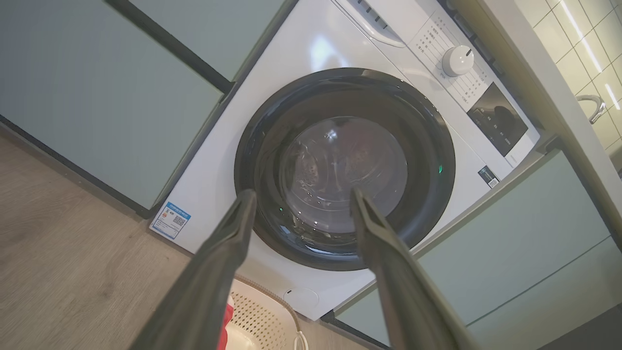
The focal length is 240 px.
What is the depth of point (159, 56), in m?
0.464
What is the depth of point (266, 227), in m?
0.576
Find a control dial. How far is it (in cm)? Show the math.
Position in the image: (457, 61)
Edge pixels: (441, 65), (473, 56)
Span in pixels = sqrt((473 - 441)^2 + (65 - 56)^2) = 33 px
Real span ≈ 6.4 cm
Depth = focal length * real span / span in pixels = 240 * 6.4 / 33 = 46.5 cm
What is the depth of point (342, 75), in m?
0.439
